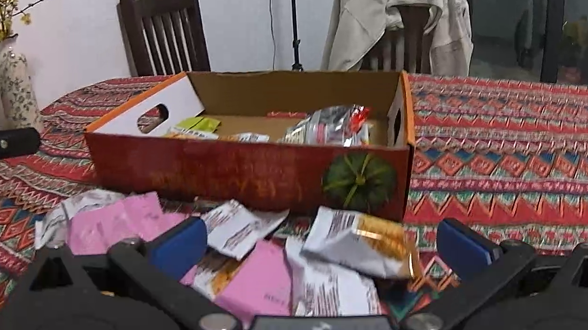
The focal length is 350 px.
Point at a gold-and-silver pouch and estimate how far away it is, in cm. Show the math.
Position in the image: (360, 245)
Edge pixels: (310, 226), (415, 260)
Size in the image = √((415 - 310)² + (260 - 226)²) = 110 px
Real size ≈ 7.2 cm
Distance = focal length × real size / size in the image = 350 × 7.2 / 110 = 22.9 cm
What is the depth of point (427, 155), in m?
0.38
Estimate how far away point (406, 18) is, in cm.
124.1
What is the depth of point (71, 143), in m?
0.45
